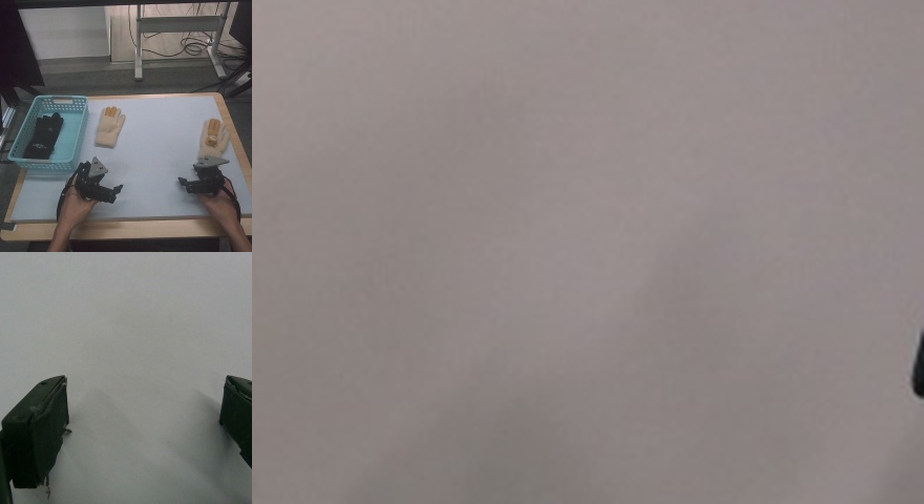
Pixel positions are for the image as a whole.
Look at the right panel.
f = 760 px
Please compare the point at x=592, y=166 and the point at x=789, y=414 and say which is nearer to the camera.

the point at x=789, y=414

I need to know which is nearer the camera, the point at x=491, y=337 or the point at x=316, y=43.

the point at x=491, y=337

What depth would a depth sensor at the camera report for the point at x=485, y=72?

189 mm

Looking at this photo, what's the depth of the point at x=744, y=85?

191 mm

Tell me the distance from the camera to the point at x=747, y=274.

166 mm

